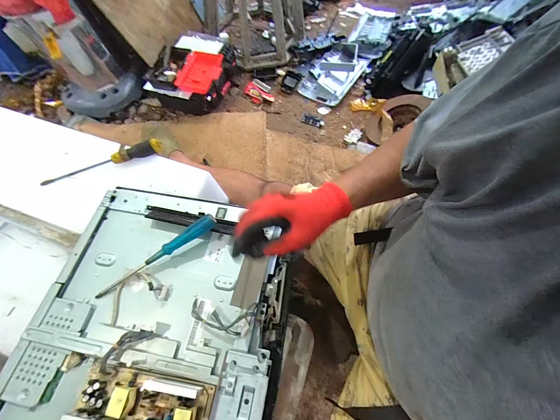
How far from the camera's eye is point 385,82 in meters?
1.09

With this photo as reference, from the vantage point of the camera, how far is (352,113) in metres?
1.10

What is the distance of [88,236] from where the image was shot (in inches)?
19.66

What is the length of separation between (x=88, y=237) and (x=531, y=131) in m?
0.66

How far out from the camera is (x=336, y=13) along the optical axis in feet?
4.69

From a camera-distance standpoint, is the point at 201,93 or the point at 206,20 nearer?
the point at 201,93

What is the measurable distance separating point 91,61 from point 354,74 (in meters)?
1.14

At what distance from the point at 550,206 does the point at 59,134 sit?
926 millimetres

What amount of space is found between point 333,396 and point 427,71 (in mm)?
1224

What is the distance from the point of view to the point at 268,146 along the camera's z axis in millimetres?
979

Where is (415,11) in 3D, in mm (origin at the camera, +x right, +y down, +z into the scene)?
(706, -1029, 1293)

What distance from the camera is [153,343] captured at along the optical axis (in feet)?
1.32

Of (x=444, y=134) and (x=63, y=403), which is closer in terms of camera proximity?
(x=444, y=134)

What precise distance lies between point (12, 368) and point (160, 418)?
0.26 metres

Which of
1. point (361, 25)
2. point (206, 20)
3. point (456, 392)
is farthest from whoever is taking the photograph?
point (361, 25)

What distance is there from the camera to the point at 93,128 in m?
1.07

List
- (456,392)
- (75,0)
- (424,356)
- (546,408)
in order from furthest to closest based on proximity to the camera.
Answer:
1. (75,0)
2. (424,356)
3. (456,392)
4. (546,408)

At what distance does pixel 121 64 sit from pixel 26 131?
573mm

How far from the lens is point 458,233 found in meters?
0.25

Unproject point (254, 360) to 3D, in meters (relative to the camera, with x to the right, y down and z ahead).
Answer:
(-0.039, 0.228, 0.376)

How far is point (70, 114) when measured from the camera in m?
1.13

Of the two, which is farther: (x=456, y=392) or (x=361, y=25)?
(x=361, y=25)

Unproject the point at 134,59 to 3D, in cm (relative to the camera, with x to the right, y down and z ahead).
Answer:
(-61.5, -63.5, 105.1)
